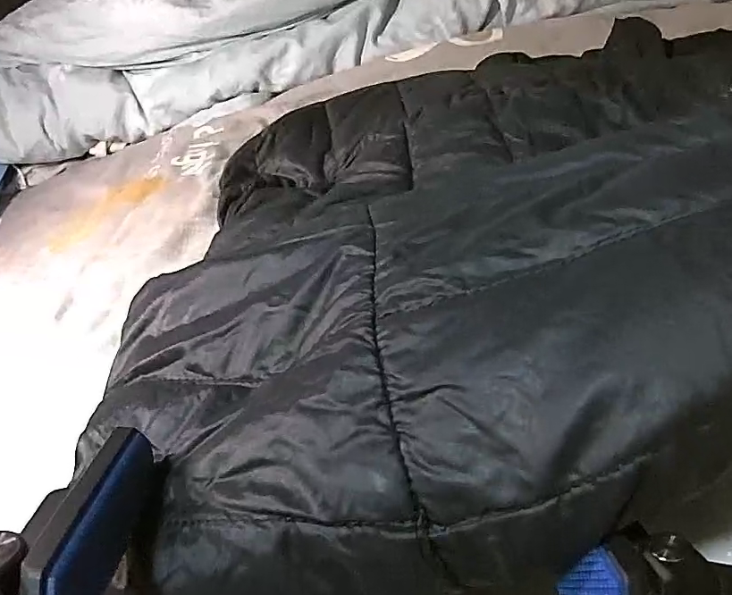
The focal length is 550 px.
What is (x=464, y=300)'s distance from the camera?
137 mm

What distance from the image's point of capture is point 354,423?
0.376 ft

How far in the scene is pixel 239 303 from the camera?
0.163m

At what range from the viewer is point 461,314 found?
13.3cm

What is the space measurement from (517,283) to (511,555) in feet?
0.221

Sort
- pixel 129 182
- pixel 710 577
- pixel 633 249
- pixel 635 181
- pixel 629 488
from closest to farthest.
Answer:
pixel 710 577 → pixel 629 488 → pixel 633 249 → pixel 635 181 → pixel 129 182

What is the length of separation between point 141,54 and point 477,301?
69.9 cm

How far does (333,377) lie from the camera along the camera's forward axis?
0.131 meters

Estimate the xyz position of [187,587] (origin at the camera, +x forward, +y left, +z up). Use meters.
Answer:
(0.096, 0.035, -0.059)

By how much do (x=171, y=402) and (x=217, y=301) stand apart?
1.55 inches

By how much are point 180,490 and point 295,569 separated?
0.033 meters

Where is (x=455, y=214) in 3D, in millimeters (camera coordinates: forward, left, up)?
(166, -28, 25)

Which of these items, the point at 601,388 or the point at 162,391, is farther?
the point at 162,391

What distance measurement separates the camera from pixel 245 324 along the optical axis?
15.7cm

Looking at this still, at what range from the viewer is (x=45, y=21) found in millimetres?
652

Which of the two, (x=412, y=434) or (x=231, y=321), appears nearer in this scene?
(x=412, y=434)

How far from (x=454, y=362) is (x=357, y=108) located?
249 mm

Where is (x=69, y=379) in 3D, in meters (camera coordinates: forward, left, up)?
(0.265, 0.160, -0.045)

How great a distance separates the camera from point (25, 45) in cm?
66.4

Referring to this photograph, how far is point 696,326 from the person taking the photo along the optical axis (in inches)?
4.13

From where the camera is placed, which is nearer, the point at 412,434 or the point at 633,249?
the point at 412,434

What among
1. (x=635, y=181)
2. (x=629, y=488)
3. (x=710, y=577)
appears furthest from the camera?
(x=635, y=181)

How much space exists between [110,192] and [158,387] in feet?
1.663
